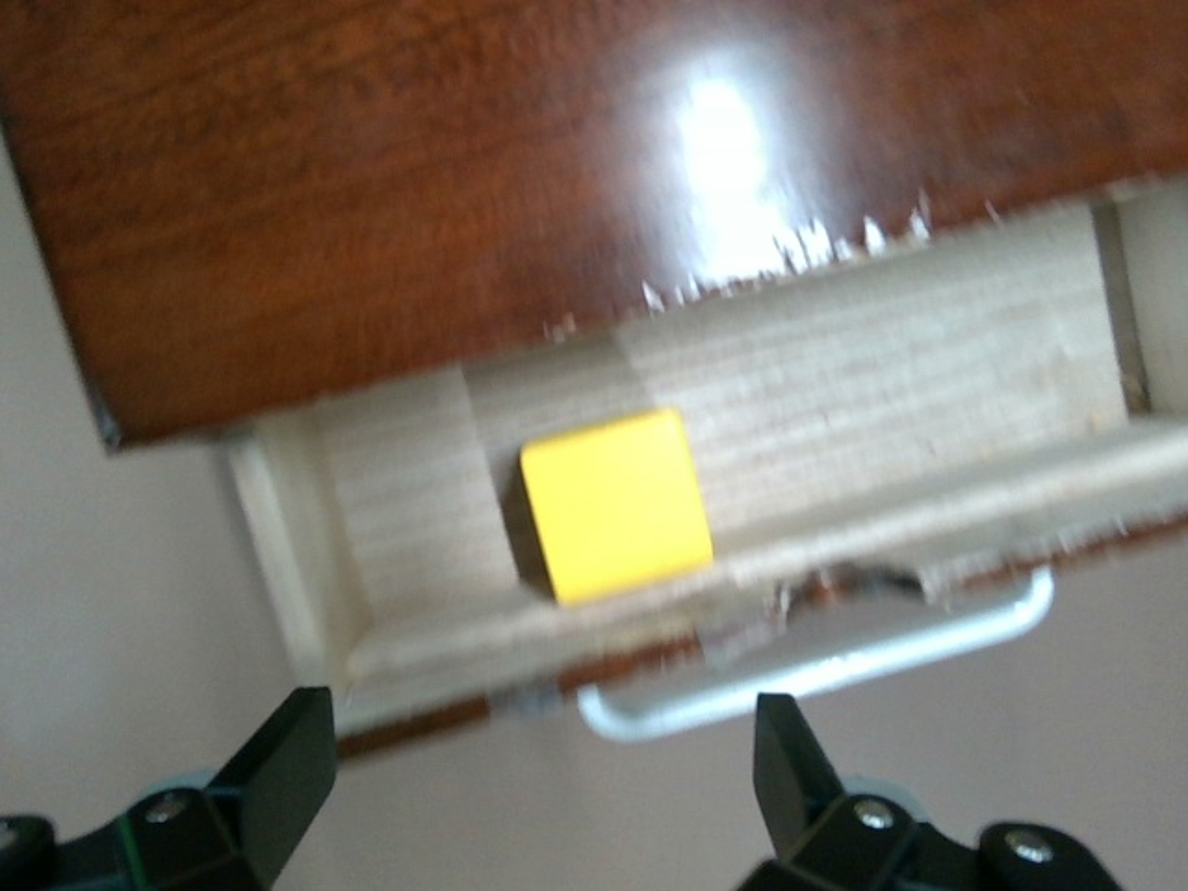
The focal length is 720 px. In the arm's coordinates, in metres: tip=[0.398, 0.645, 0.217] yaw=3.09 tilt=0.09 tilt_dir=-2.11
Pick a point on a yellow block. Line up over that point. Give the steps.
Yellow block: at (613, 487)
Spot straight below the gripper: (553, 655)
Offset right in the image ~ 0.019 m
Offset up in the image ~ 0.046 m
Image right, in the arm's axes = (cos(yaw), sin(yaw)) = (cos(3.09), sin(3.09)) = (-0.999, 0.052)
Image up, in the arm's axes = (-sin(yaw), cos(yaw)) = (-0.052, -0.999)
Move = offset right * image right + offset up * image up = 0.019 * (-0.999, 0.052) + 0.046 * (-0.052, -0.999) = (-0.021, -0.045) m
Target = tip + move = (0.398, 0.645) + (-0.021, -0.045) = (0.377, 0.600) m
Length of the move = sqrt((-0.021)**2 + (-0.045)**2) = 0.050 m
Already lined up (within 0.02 m)? 0.050 >= 0.02, so no
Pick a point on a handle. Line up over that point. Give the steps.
Handle: at (823, 654)
Spot straight below the gripper: (553, 655)
Offset right in the image ~ 0.092 m
Offset up in the image ~ -0.014 m
Image right, in the arm's axes = (cos(yaw), sin(yaw)) = (cos(3.09), sin(3.09)) = (-0.999, 0.052)
Image up, in the arm's axes = (-sin(yaw), cos(yaw)) = (-0.052, -0.999)
Move = offset right * image right + offset up * image up = 0.092 * (-0.999, 0.052) + (-0.014) * (-0.052, -0.999) = (-0.091, 0.019) m
Target = tip + move = (0.398, 0.645) + (-0.091, 0.019) = (0.307, 0.664) m
Length of the move = sqrt((-0.091)**2 + 0.019**2) = 0.093 m
Already lined up (within 0.02 m)? 0.093 >= 0.02, so no
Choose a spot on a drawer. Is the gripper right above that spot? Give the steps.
Drawer: at (955, 409)
Spot straight below the gripper: (553, 655)
Offset right in the image ~ 0.151 m
Offset up in the image ~ 0.069 m
Image right, in the arm's axes = (cos(yaw), sin(yaw)) = (cos(3.09), sin(3.09)) = (-0.999, 0.052)
Image up, in the arm's axes = (-sin(yaw), cos(yaw)) = (-0.052, -0.999)
Move = offset right * image right + offset up * image up = 0.151 * (-0.999, 0.052) + 0.069 * (-0.052, -0.999) = (-0.154, -0.061) m
Target = tip + move = (0.398, 0.645) + (-0.154, -0.061) = (0.244, 0.584) m
Length of the move = sqrt((-0.154)**2 + (-0.061)**2) = 0.166 m
Lined up (within 0.02 m)? 0.166 >= 0.02, so no
